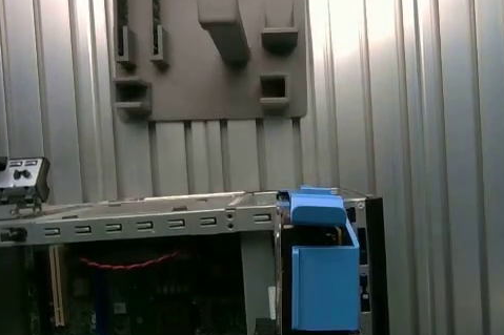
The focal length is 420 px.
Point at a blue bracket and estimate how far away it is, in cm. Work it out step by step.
Pixel: (326, 286)
Opposite edges: (292, 259), (358, 258)
Span in the image = √((358 − 292)² + (259 − 258)²) = 66 px
Actual span ≈ 1.9 cm
Distance from the camera = focal length × actual span / span in the image = 420 × 1.9 / 66 = 12.1 cm
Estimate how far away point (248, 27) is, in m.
0.446
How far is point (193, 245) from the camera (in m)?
0.439
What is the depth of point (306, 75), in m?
0.455
